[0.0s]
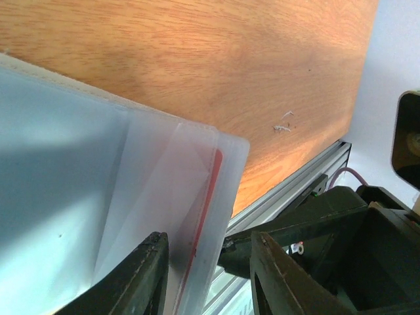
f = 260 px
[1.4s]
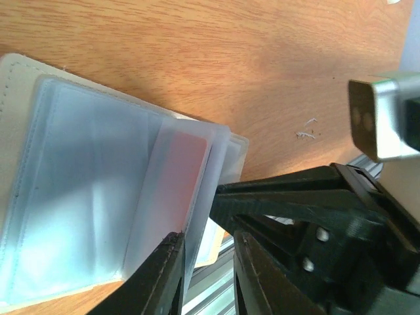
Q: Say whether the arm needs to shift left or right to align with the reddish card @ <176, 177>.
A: From what I can see, left.
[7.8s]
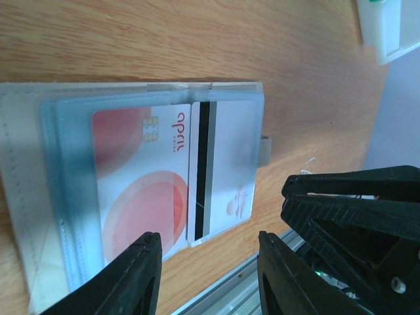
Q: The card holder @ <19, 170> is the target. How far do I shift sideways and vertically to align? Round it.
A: 0.06 m left and 0.03 m up should do it.
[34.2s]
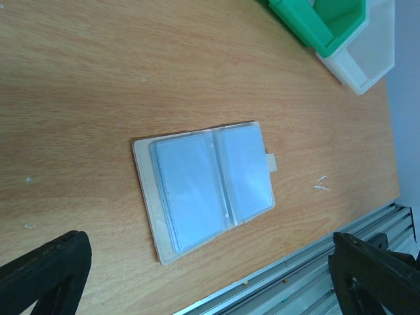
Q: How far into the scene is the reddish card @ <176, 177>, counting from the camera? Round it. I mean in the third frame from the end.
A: 0.13 m, roughly.
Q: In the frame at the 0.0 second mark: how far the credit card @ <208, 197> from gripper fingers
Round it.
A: Something like 0.02 m.
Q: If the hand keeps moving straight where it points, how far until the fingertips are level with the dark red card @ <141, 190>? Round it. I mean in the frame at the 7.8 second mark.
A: 0.03 m in the pointing direction.
